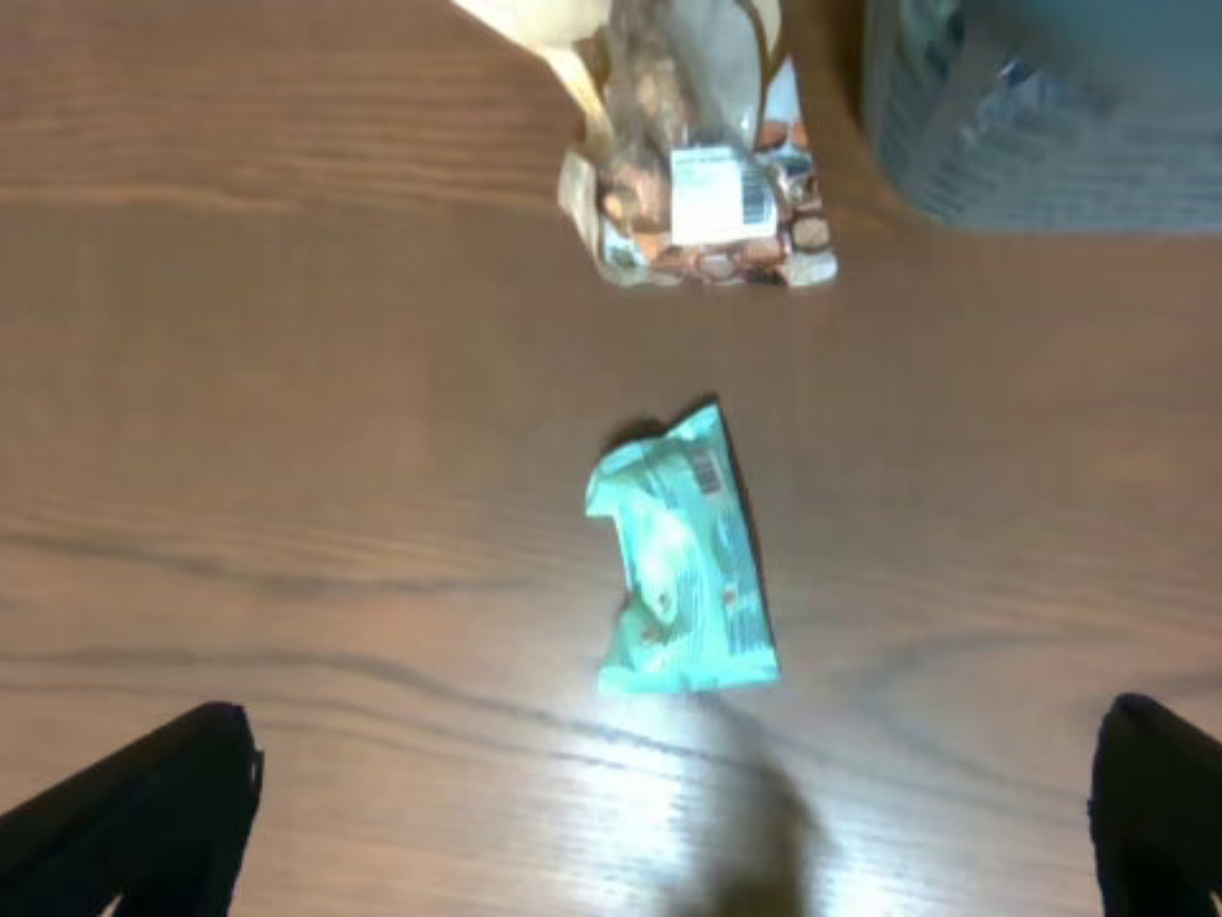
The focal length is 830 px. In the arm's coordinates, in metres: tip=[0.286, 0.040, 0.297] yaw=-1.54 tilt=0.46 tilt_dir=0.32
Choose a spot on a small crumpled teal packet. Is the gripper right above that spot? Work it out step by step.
Small crumpled teal packet: at (681, 546)
Spot straight below the gripper: (688, 527)
Error right in the image ≈ -0.003 m
Error up in the image ≈ -0.009 m
Image right, in the arm's axes = (cos(yaw), sin(yaw)) = (cos(-1.54), sin(-1.54)) = (0.031, -1.000)
Image up, in the arm's axes = (-sin(yaw), cos(yaw)) = (1.000, 0.031)
Move = error right × image right + error up × image up = -0.003 × (0.031, -1.000) + (-0.009) × (1.000, 0.031) = (-0.009, 0.003) m
Goal = tip + move = (0.286, 0.040) + (-0.009, 0.003) = (0.277, 0.043) m
Distance to move = √((-0.009)² + 0.003²) = 0.009 m
Lined up (within 0.02 m)? 0.009 < 0.02, so yes
